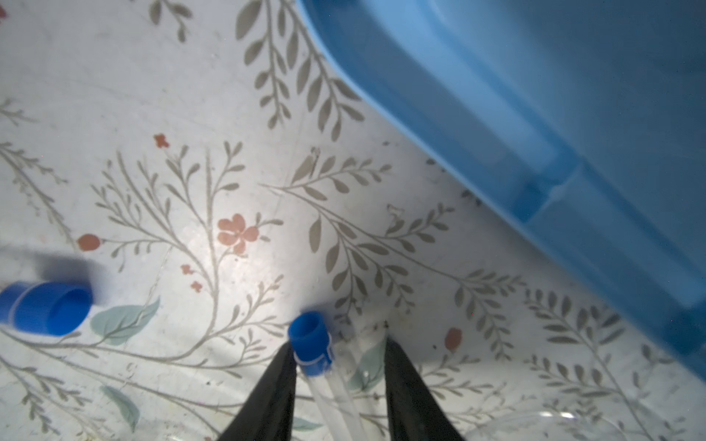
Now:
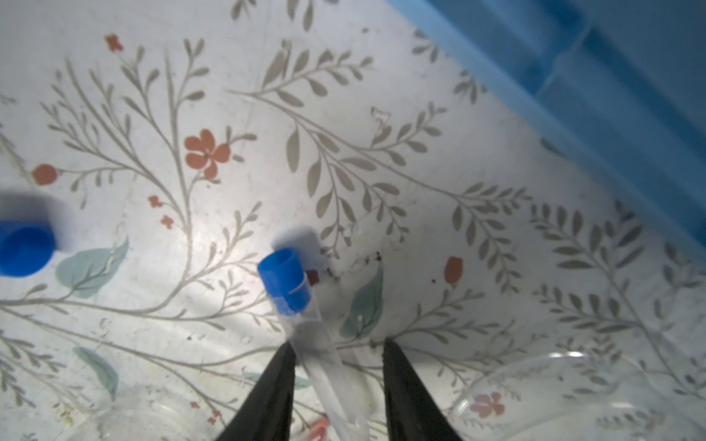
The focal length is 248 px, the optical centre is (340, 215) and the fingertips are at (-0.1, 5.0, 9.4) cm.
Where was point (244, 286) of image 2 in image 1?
[262, 343]
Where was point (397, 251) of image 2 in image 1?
[403, 321]
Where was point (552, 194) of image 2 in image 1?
[544, 281]
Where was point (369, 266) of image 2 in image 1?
[377, 332]
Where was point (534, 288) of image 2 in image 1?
[525, 357]
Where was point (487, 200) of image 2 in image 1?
[486, 283]
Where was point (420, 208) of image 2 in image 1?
[426, 287]
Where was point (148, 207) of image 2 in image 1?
[180, 273]
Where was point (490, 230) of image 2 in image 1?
[487, 308]
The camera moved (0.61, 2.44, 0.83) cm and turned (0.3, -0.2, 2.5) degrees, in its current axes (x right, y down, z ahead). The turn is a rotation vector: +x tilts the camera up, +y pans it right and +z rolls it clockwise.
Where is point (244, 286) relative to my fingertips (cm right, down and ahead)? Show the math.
Same point in image 1: (262, 343)
Lens distortion: small
With the camera's turn undone = (262, 343) rotated by (-0.3, 0.2, -2.5) degrees = (268, 348)
Shift in y = 348 − 286 = 62 px
Pixels from centre = 348 − 215 = 133 px
Depth = (focal length × move down − pixels from centre × move ahead) / shift = (248 × 2.44 − 133 × 0.83) / 62 = (605.12 − 110.39) / 62 = 494.73 / 62 = 8.0 cm
Right of the camera = (x − centre x) × depth / focal length = (244 − 340) × 8.0 / 248 = -3.1 cm
Down from the camera = (y − centre y) × depth / focal length = (286 − 215) × 8.0 / 248 = 2.3 cm
From the fingertips = (right, down, depth) − fingertips = (-3.1, 2.3, 8.0) − (-0.1, 5.0, 9.4) = (-3.0, -2.7, -1.4) cm
Would the fingertips close on that exact spot? no
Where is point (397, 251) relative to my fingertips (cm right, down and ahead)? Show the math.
Same point in image 1: (403, 321)
Lens distortion: small
With the camera's turn undone = (403, 321) rotated by (-0.3, 0.2, -2.5) degrees = (409, 320)
Shift in y = 320 − 251 = 69 px
Pixels from centre = 320 − 215 = 105 px
Depth = (focal length × move down − pixels from centre × move ahead) / shift = (248 × 2.44 − 105 × 0.83) / 69 = (605.12 − 87.15) / 69 = 517.97 / 69 = 7.5 cm
Right of the camera = (x − centre x) × depth / focal length = (397 − 340) × 7.5 / 248 = 1.7 cm
Down from the camera = (y − centre y) × depth / focal length = (251 − 215) × 7.5 / 248 = 1.1 cm
From the fingertips = (right, down, depth) − fingertips = (1.7, 1.1, 7.5) − (-0.1, 5.0, 9.4) = (1.8, -3.9, -1.9) cm
Would the fingertips close on that exact spot? no
